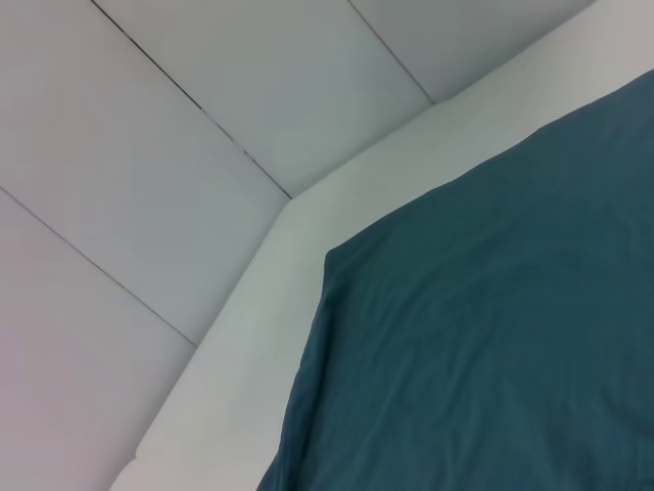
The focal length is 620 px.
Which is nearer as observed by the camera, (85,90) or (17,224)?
(17,224)

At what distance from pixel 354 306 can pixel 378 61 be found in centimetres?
46.8

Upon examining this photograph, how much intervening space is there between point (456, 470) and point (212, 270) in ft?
2.537

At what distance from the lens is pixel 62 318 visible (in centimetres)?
90.8

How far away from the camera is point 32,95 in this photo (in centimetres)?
98.0

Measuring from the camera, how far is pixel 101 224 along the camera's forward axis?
0.996 m

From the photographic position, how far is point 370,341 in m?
0.608

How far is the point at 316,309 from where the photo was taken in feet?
2.520

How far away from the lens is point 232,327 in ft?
3.134

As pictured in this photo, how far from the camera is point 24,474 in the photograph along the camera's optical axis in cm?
81.1

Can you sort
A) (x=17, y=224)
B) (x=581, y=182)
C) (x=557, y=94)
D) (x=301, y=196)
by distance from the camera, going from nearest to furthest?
1. (x=581, y=182)
2. (x=557, y=94)
3. (x=17, y=224)
4. (x=301, y=196)

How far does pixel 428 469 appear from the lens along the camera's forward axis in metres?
0.421

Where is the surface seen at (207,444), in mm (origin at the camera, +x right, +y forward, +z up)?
(-144, 719, -226)

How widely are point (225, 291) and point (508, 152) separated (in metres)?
0.608

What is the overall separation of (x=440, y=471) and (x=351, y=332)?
0.823 feet

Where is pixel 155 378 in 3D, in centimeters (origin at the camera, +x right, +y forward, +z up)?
(-27.7, 97.4, -20.4)

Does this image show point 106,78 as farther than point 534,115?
Yes
